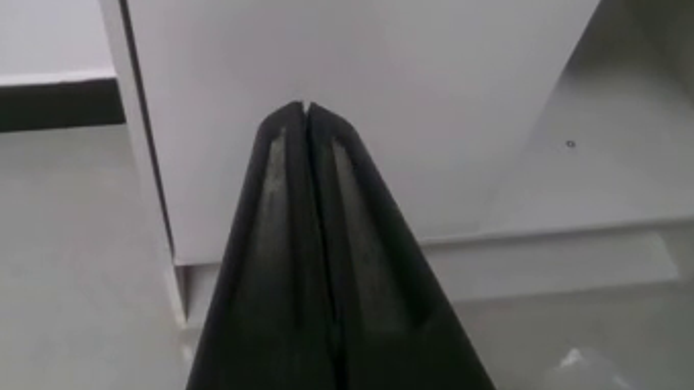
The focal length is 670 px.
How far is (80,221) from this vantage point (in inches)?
22.15

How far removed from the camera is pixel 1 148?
23.10 inches

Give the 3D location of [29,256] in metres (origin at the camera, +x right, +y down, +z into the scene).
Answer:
(-0.272, 0.053, 0.541)

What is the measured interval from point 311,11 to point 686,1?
15.70 inches

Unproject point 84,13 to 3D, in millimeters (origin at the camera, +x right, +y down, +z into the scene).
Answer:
(-216, -150, 518)

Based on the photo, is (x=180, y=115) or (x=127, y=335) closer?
(x=180, y=115)

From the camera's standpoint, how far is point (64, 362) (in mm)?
503

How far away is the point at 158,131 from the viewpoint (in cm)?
31.3

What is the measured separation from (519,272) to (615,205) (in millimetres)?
120

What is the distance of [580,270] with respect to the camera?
0.597 m

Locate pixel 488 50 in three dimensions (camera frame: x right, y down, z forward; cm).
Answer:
(6.4, -6.7, 31.4)

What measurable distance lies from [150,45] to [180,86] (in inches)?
1.10

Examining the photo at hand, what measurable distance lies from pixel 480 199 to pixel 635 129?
17.0 centimetres

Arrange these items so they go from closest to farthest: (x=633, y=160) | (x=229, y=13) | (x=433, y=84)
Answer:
1. (x=229, y=13)
2. (x=433, y=84)
3. (x=633, y=160)

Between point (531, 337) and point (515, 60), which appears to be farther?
point (531, 337)

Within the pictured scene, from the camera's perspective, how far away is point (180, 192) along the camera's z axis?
0.357 meters

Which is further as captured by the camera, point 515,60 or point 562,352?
point 562,352

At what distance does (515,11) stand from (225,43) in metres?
0.127

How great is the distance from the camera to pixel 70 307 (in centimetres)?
52.5

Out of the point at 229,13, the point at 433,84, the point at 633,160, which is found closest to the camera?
the point at 229,13

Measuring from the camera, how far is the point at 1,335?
505 millimetres

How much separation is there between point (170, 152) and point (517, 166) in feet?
0.870

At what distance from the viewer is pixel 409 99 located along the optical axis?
33.2 centimetres
